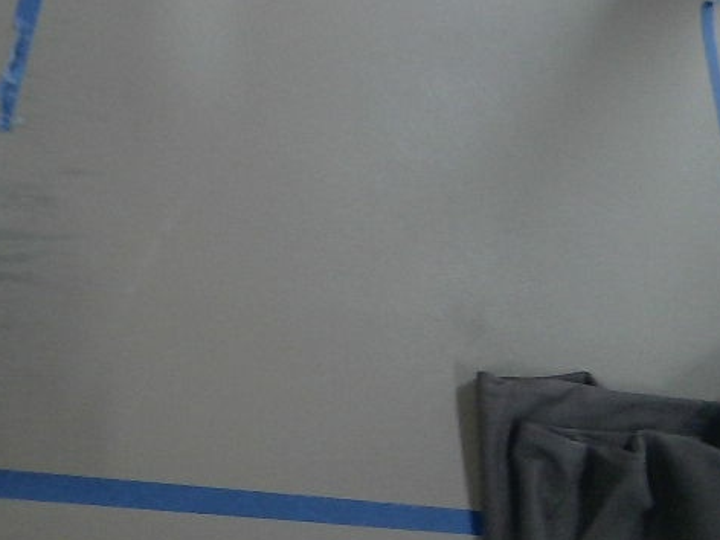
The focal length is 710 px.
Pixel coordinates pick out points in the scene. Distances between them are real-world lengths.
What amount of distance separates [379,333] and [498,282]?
0.229ft

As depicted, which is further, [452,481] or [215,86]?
[215,86]

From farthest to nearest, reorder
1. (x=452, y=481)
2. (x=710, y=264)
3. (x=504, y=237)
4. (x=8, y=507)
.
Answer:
(x=710, y=264), (x=504, y=237), (x=452, y=481), (x=8, y=507)

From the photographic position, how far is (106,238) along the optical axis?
11.74 inches

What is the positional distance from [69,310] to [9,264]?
31 millimetres

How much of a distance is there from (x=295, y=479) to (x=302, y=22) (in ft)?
0.770

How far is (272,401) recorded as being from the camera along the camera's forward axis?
11.58 inches

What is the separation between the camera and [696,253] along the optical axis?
0.399 meters

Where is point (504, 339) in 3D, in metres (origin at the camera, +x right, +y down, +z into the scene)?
(0.068, 0.033, 0.340)

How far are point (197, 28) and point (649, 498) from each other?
12.21 inches

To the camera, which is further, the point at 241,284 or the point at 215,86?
the point at 215,86

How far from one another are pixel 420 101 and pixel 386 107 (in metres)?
0.021

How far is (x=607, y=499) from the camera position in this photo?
1.056 ft

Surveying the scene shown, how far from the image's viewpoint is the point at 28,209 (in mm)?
293

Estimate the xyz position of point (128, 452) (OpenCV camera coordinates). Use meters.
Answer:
(-0.089, 0.070, 0.269)

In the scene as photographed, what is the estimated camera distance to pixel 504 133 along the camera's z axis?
390 millimetres

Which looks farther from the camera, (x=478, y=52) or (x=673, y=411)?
(x=478, y=52)

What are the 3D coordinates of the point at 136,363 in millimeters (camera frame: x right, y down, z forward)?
(-90, 38, 283)

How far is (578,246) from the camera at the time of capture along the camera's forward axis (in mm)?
376

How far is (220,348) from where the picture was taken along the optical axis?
296 millimetres

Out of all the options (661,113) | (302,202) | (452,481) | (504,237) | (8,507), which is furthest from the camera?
(661,113)

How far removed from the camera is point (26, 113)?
1.012 feet

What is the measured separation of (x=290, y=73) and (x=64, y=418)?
0.653ft
